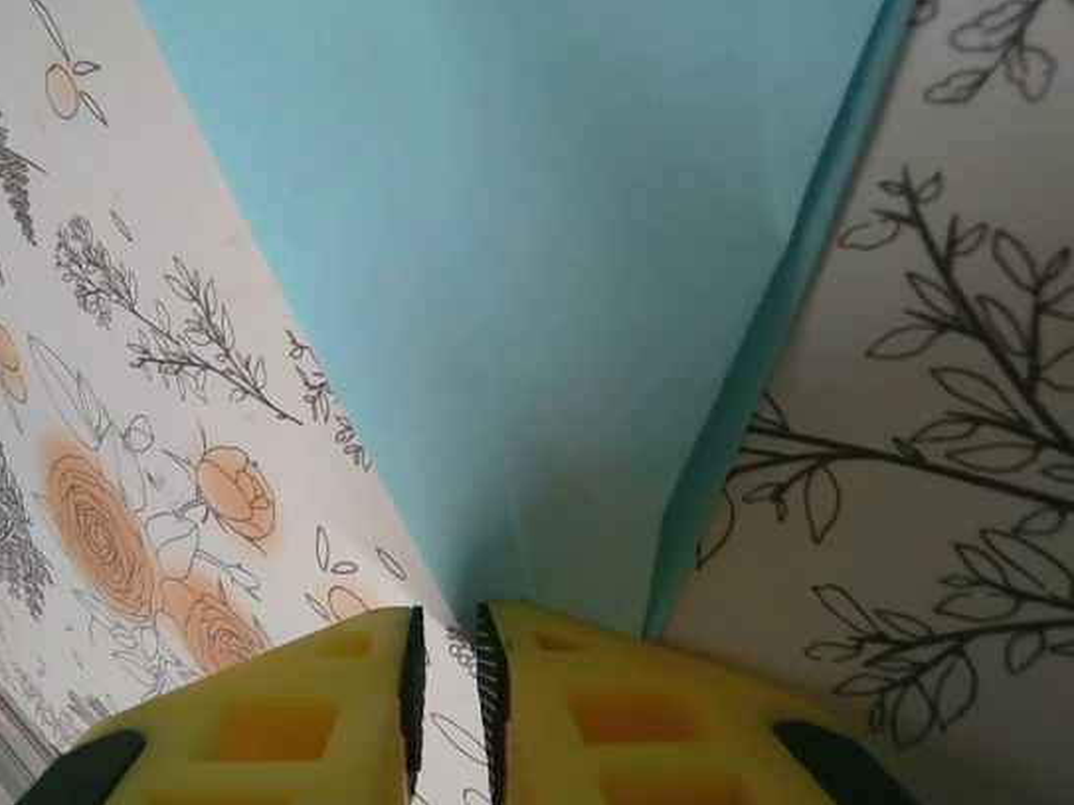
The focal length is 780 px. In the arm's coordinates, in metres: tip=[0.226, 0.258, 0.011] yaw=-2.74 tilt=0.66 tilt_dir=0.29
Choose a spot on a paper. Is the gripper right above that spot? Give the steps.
Paper: at (517, 113)
Going straight down, the gripper lands at: (471, 625)
Offset right in the picture ≈ 0.007 m
Offset up in the picture ≈ 0.061 m
Picture right, in the arm's axes = (cos(yaw), sin(yaw)) = (cos(-2.74), sin(-2.74)) = (-0.920, -0.391)
Picture up, in the arm's axes = (-sin(yaw), cos(yaw)) = (0.391, -0.920)
Move = offset right · picture right + offset up · picture up = 0.007 · (-0.920, -0.391) + 0.061 · (0.391, -0.920) = (0.017, -0.059) m
Goal = tip + move = (0.226, 0.258) + (0.017, -0.059) = (0.243, 0.199) m
Length of the move = √(0.017² + (-0.059)²) = 0.061 m
Lined up (within 0.02 m)? 0.061 ≥ 0.02, so no
